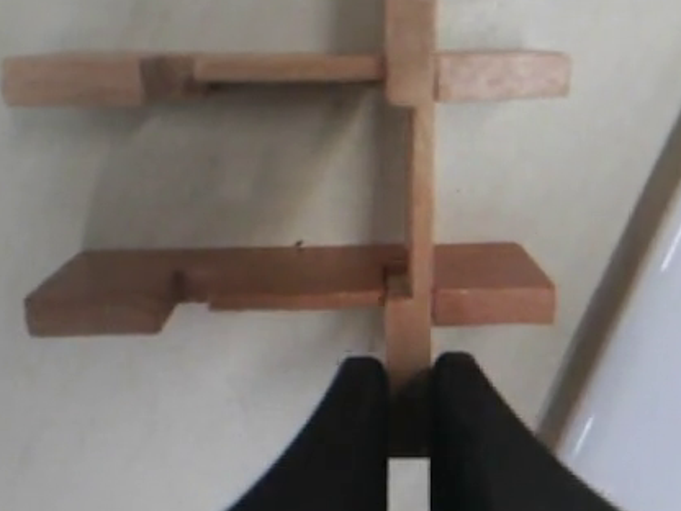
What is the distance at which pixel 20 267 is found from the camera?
13.7 cm

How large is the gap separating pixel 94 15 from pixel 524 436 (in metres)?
0.09

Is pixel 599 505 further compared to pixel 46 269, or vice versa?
pixel 46 269

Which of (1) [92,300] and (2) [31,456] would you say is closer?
(1) [92,300]

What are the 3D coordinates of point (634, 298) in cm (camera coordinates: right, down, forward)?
(5.2, 0.8, 14.1)

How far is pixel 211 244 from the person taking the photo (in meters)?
0.14

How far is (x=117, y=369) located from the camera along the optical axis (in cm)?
14.3

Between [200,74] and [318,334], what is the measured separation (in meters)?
0.05

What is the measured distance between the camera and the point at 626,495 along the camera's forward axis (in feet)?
0.50

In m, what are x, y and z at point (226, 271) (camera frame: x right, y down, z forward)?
(-0.018, 0.002, 0.129)

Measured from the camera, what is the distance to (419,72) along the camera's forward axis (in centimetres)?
10.7

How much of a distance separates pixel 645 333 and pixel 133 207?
0.09 meters

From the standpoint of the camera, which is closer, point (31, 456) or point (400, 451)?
point (400, 451)

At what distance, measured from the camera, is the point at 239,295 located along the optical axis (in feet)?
0.40

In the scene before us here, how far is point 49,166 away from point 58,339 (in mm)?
30

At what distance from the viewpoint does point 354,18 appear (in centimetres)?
12.8

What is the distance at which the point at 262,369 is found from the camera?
0.14 m

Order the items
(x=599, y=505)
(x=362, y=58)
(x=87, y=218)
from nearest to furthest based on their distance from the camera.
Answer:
1. (x=599, y=505)
2. (x=362, y=58)
3. (x=87, y=218)

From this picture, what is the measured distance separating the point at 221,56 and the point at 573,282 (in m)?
0.07

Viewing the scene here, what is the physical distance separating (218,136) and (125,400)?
5.0 cm

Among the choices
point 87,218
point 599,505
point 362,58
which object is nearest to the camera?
point 599,505

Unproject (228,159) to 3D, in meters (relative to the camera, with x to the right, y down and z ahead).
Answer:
(-0.018, -0.016, 0.133)

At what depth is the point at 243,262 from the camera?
0.432 feet
